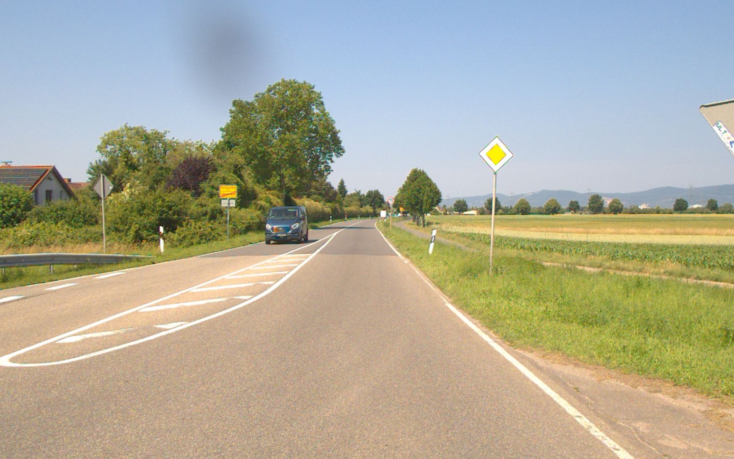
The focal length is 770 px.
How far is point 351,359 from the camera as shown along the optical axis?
7.97m

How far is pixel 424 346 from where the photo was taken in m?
8.97

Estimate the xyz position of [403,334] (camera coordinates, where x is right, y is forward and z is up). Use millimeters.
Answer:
(463, 9815, -1280)

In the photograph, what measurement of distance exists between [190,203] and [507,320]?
46.6 meters

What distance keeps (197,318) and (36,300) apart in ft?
17.8

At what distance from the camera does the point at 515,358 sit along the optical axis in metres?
8.25

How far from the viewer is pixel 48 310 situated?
13.0 metres

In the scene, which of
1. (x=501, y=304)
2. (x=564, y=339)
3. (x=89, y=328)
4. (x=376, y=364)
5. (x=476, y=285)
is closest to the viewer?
(x=376, y=364)

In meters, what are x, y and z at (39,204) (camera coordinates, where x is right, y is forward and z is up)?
(-29.91, 70.03, 2.21)

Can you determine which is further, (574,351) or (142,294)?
(142,294)

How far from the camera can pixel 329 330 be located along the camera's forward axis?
1008 cm

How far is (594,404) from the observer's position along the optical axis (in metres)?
6.32

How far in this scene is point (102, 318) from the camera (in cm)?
1164

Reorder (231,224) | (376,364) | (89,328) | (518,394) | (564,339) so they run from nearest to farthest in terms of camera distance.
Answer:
(518,394), (376,364), (564,339), (89,328), (231,224)

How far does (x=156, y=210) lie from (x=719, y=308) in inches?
1496

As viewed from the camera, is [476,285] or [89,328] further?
[476,285]

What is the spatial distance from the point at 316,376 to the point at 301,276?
11.7 metres

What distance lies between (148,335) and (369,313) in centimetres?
363

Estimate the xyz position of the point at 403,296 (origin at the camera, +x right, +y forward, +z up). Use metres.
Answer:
(0.69, 14.72, -1.21)

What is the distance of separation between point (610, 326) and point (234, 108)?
72.6 metres

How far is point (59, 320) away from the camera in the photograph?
11.5m

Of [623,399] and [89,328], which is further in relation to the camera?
[89,328]

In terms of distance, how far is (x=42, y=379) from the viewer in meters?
7.21
